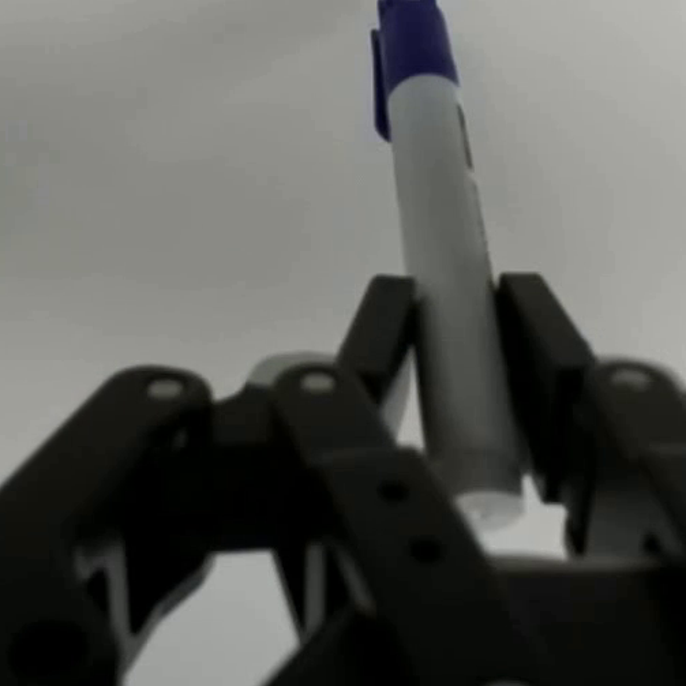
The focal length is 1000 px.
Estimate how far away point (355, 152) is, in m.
0.26
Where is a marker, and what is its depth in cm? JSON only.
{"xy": [469, 434], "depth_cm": 14.1}
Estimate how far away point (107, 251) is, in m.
0.27
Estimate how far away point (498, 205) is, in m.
0.27
